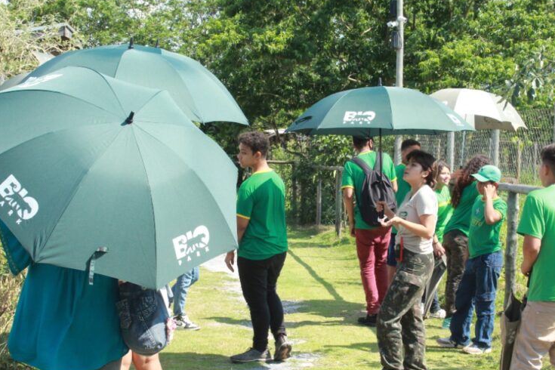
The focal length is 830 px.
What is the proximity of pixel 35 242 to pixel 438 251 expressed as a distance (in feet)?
18.1

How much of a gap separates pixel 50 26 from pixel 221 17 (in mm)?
7935

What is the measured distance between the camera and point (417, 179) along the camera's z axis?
6418mm

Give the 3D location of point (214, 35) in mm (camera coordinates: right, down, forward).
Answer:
(-1838, -4344, 24099)

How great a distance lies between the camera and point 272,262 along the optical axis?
7.28m

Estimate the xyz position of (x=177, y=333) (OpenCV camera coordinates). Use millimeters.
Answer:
(-1039, 1535, 8552)

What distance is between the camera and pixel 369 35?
79.2 ft

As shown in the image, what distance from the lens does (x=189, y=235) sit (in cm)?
347

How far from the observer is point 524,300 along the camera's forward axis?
550 cm

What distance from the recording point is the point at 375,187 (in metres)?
8.35

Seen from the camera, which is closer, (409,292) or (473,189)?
(409,292)

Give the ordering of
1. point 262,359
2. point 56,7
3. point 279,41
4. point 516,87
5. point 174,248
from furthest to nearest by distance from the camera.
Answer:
1. point 56,7
2. point 279,41
3. point 262,359
4. point 516,87
5. point 174,248

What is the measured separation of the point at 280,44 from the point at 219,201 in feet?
65.2

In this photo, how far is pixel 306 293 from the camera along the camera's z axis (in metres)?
11.2

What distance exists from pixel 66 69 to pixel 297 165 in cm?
1624

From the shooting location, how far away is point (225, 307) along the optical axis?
398 inches

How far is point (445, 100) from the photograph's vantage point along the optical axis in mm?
10314

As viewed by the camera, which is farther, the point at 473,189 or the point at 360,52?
the point at 360,52

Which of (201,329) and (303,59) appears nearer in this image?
(201,329)

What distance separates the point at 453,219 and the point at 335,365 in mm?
2323

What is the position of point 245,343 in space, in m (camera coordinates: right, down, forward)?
(-0.32, 1.57, 8.19)

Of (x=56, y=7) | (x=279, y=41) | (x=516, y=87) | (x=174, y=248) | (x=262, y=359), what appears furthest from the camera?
(x=56, y=7)

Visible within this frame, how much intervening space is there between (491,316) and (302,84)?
16681 mm
